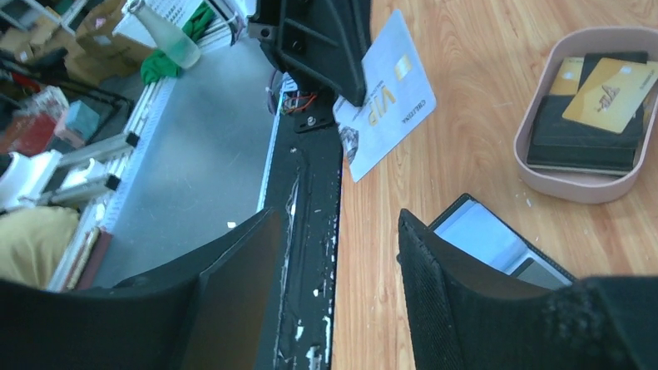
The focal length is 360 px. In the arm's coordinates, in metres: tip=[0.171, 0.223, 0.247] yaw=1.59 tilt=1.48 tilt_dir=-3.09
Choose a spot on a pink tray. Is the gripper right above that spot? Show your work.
Pink tray: pixel (586, 189)
Spot straight below the gripper: (447, 324)
Gap right in the image ≈ 0.139 m
Gap up in the image ≈ 0.087 m
Image right, in the arm's axes = (cos(yaw), sin(yaw)) = (cos(1.59), sin(1.59)) = (-0.019, 1.000)
Image up, in the arm's axes = (-sin(yaw), cos(yaw)) = (-1.000, -0.019)
Move = gap right * image right + gap up * image up = 0.139 * (-0.019, 1.000) + 0.087 * (-1.000, -0.019) = (-0.090, 0.137) m
Goal = tip + move = (0.171, 0.223) + (-0.090, 0.137) = (0.081, 0.360) m
Length of the move = sqrt((-0.090)^2 + 0.137^2) = 0.164 m
Lined up (within 0.02 m)? 0.164 >= 0.02, so no
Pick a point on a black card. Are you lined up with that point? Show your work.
Black card: pixel (556, 130)
Spot straight below the gripper: (447, 324)
Gap right in the image ≈ 0.140 m
Gap up in the image ≈ 0.168 m
Image right, in the arm's axes = (cos(yaw), sin(yaw)) = (cos(1.59), sin(1.59)) = (-0.019, 1.000)
Image up, in the arm's axes = (-sin(yaw), cos(yaw)) = (-1.000, -0.019)
Move = gap right * image right + gap up * image up = 0.140 * (-0.019, 1.000) + 0.168 * (-1.000, -0.019) = (-0.171, 0.137) m
Goal = tip + move = (0.171, 0.223) + (-0.171, 0.137) = (0.000, 0.360) m
Length of the move = sqrt((-0.171)^2 + 0.137^2) = 0.219 m
Lined up (within 0.02 m)? 0.219 >= 0.02, so no
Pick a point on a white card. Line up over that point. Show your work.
White card: pixel (375, 125)
Spot straight below the gripper: (447, 324)
Gap right in the image ≈ 0.014 m (measured parallel to the ground, though from here the point appears left of the landing spot)
Gap up in the image ≈ 0.058 m
Image right, in the arm's axes = (cos(yaw), sin(yaw)) = (cos(1.59), sin(1.59)) = (-0.019, 1.000)
Image up, in the arm's axes = (-sin(yaw), cos(yaw)) = (-1.000, -0.019)
Move = gap right * image right + gap up * image up = 0.014 * (-0.019, 1.000) + 0.058 * (-1.000, -0.019) = (-0.058, 0.013) m
Goal = tip + move = (0.171, 0.223) + (-0.058, 0.013) = (0.113, 0.236) m
Length of the move = sqrt((-0.058)^2 + 0.013^2) = 0.059 m
Already lined up (within 0.02 m)? 0.059 >= 0.02, so no
